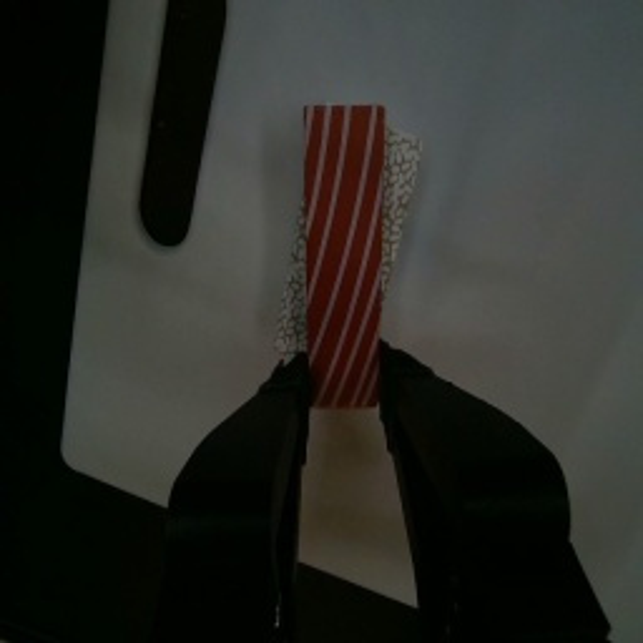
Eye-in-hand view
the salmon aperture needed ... 24 mm
